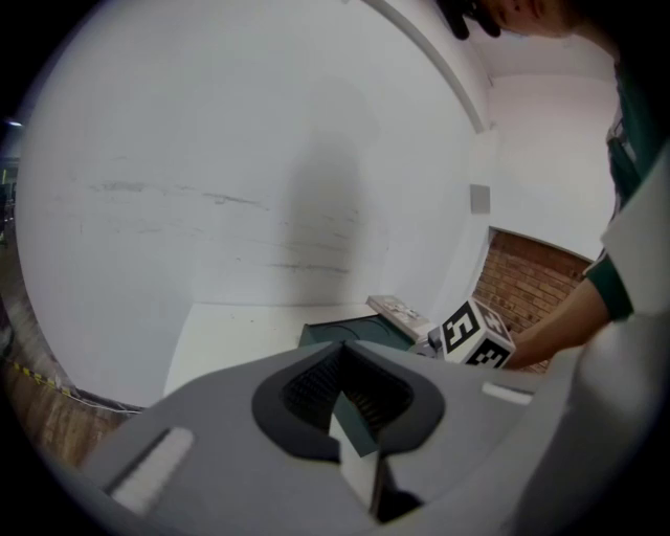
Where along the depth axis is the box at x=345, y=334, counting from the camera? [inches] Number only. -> 13.1
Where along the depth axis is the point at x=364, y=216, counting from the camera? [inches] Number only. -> 20.3
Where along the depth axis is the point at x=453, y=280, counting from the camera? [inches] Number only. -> 41.0
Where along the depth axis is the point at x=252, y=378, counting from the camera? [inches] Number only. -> 2.1
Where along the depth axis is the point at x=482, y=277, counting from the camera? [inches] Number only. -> 40.0
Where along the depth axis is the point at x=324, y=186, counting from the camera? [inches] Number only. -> 16.4
